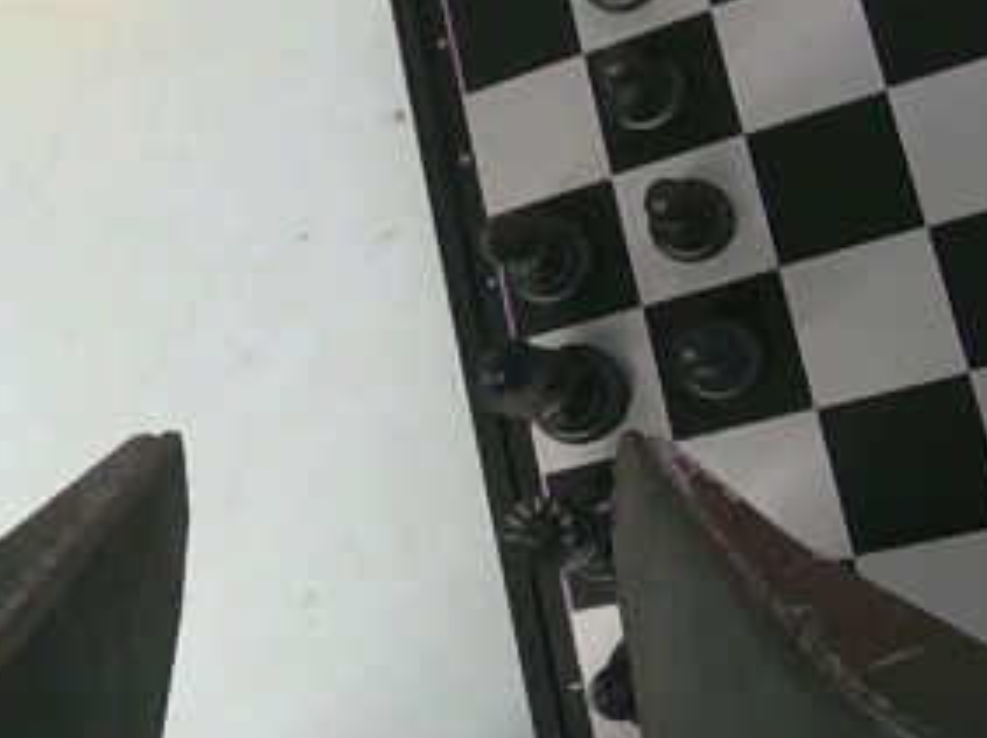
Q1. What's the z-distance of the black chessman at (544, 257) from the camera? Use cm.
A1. approximately 33.9 centimetres

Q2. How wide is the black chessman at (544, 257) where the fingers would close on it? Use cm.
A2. approximately 2.7 centimetres

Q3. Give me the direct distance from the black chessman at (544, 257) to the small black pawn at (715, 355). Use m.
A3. approximately 0.049 metres

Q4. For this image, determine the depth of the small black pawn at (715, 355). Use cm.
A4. approximately 32.0 centimetres

